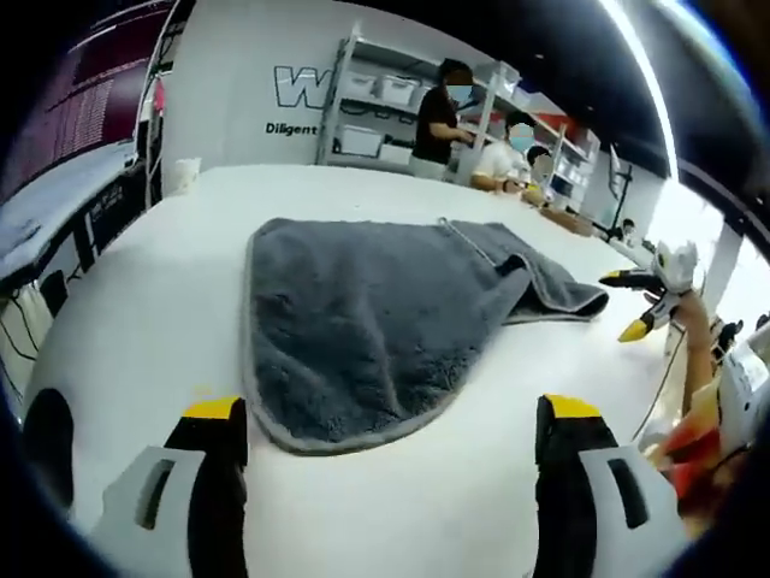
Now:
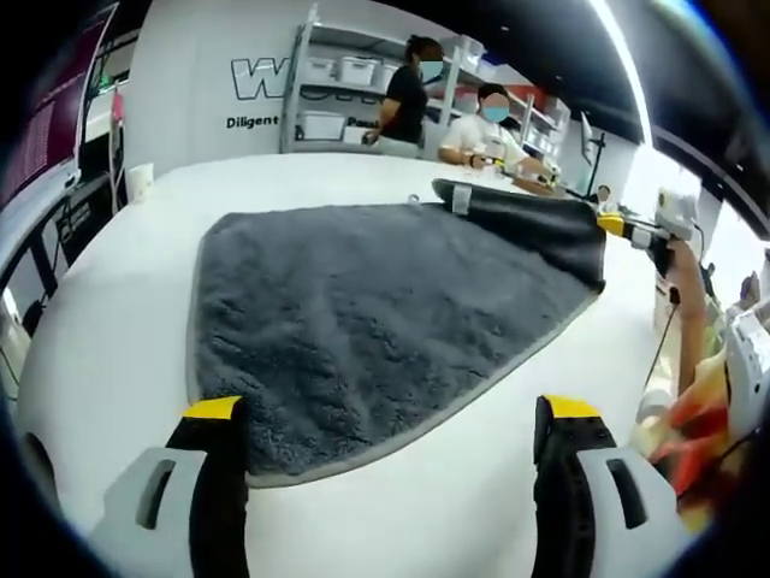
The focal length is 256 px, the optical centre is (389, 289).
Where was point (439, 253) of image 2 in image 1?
[466, 274]
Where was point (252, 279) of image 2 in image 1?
[300, 279]
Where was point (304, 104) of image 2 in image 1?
[344, 117]
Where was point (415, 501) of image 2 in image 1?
[431, 475]
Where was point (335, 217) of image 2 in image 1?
[374, 232]
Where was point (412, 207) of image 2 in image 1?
[442, 229]
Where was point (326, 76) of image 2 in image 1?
[366, 92]
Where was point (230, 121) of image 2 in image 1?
[269, 126]
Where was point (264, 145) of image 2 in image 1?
[301, 154]
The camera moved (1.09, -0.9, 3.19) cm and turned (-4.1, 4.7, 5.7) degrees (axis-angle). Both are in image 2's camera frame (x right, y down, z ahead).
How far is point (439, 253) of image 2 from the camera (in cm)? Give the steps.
Match in image 1: (466, 274)
Lens distortion: small
With the camera's turn undone = (466, 274) rotated by (4.1, -4.7, -5.7) degrees = (441, 250)
Disparity in y = 250 - 253 = -3 px, too small to triangulate
Estimated depth ≈ 29.4 cm
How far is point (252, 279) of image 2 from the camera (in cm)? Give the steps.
Match in image 1: (300, 279)
Lens distortion: too large to triangulate
Estimated depth ≈ 19.3 cm
